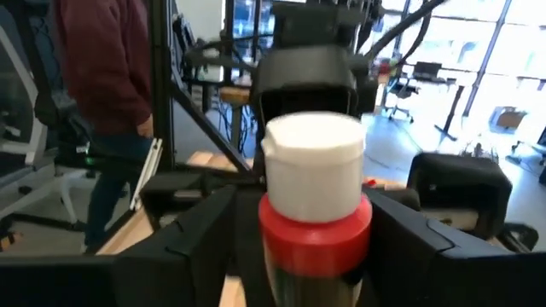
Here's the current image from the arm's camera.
From where the picture was taken, the cap at <311, 166> is about 6cm away.
To line the gripper up with the cap at <311, 166> in its own frame, it must move 3cm up.
